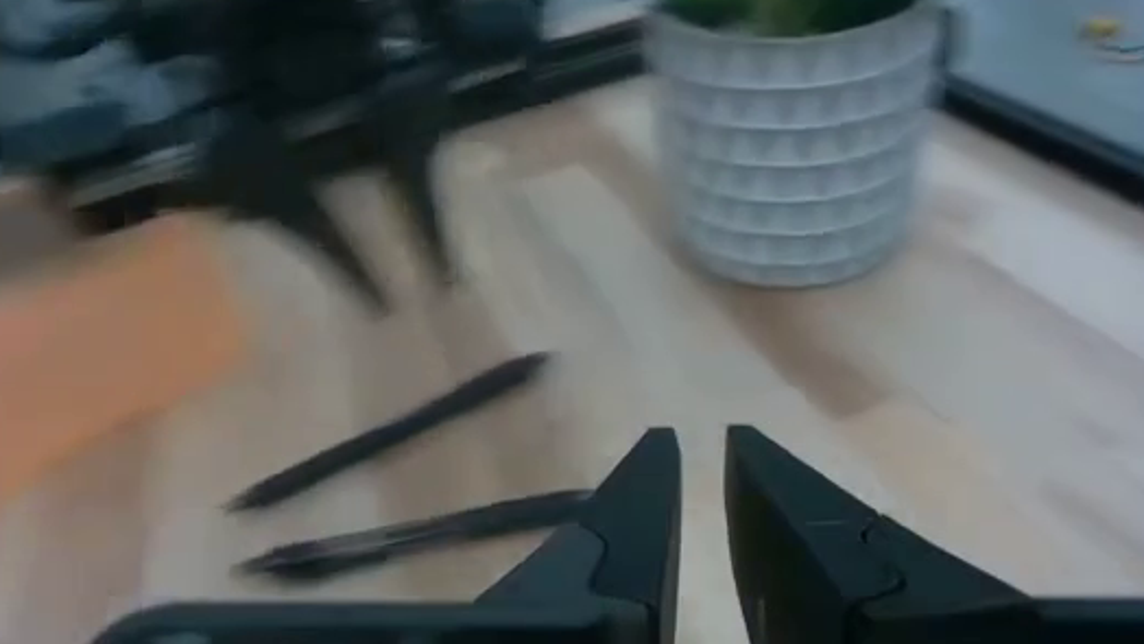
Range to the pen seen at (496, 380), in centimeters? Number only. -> 32.3
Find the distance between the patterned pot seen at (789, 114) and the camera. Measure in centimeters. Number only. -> 29.2
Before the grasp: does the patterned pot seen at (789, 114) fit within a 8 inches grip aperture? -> yes
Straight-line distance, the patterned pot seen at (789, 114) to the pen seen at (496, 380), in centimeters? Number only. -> 17.2
